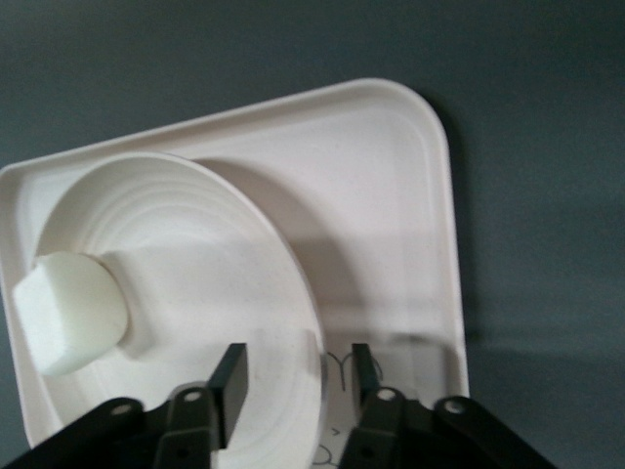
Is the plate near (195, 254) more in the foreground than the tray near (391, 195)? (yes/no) no
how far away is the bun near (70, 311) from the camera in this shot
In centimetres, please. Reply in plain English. The distance between the lens and the bun near (70, 311) is 18.9 cm.
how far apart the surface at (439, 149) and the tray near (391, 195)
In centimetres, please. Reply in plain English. The estimated distance from the tray near (391, 195) to the surface at (439, 149) is 2.7 cm.
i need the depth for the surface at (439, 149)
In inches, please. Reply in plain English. From where the picture was taken, the surface at (439, 149) is about 6.0 in away.
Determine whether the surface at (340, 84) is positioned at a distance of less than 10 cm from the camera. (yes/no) no
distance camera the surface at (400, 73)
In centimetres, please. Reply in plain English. In camera coordinates, the surface at (400, 73) has a depth of 16.0 cm.
